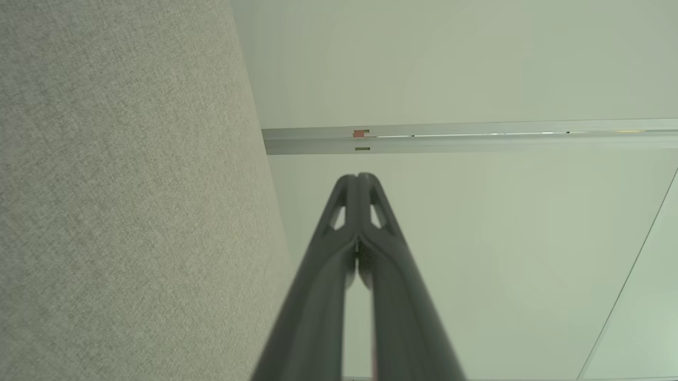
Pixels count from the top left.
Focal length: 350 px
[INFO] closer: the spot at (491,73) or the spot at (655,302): the spot at (491,73)
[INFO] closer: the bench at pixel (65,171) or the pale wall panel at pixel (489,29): the bench
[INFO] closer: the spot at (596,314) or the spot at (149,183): the spot at (149,183)
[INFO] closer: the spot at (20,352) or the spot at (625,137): the spot at (20,352)
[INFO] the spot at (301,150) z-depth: 800 mm
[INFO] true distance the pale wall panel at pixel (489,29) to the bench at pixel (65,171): 658 mm
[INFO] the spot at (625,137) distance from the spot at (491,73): 308 mm
